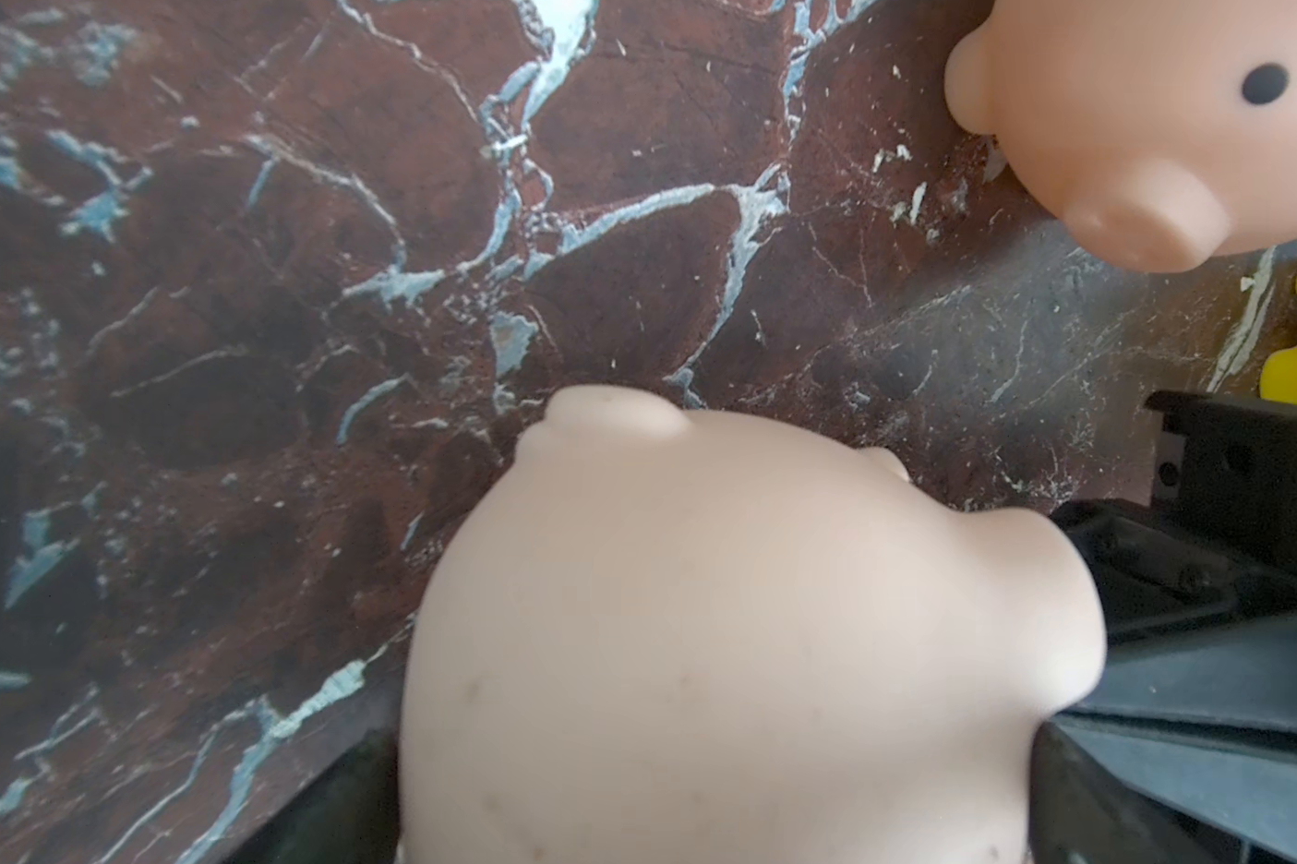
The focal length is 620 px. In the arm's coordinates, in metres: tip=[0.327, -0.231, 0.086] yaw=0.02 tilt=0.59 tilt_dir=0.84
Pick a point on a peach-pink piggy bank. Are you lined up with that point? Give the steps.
Peach-pink piggy bank: at (1260, 34)
Spot straight below the gripper: (708, 751)
Error right in the picture: about 0.109 m
Error up in the picture: about 0.114 m
Picture right, in the arm's axes = (cos(yaw), sin(yaw)) = (cos(0.02), sin(0.02)) = (1.000, 0.020)
Picture up, in the arm's axes = (-sin(yaw), cos(yaw)) = (-0.020, 1.000)
Move = error right * picture right + error up * picture up = 0.109 * (1.000, 0.020) + 0.114 * (-0.020, 1.000) = (0.107, 0.116) m
Target = tip + move = (0.327, -0.231) + (0.107, 0.116) = (0.434, -0.115) m
Length of the move = sqrt(0.107^2 + 0.116^2) = 0.158 m
Lined up (within 0.02 m)? 0.158 >= 0.02, so no
